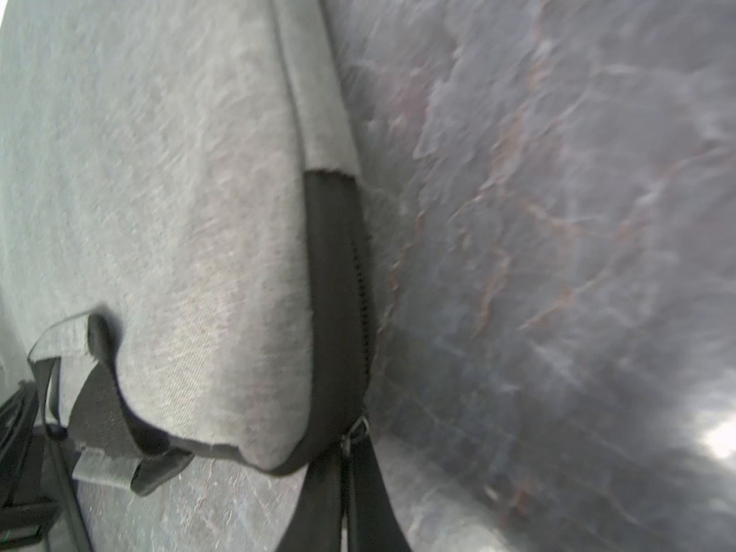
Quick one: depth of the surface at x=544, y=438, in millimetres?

roughly 80 millimetres

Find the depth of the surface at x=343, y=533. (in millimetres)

roughly 68 millimetres

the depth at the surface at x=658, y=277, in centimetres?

roughly 6.8 centimetres

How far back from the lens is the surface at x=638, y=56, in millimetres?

roughly 67 millimetres

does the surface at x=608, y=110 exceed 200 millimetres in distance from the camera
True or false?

false

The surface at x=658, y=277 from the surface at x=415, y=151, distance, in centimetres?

roughly 6.2 centimetres

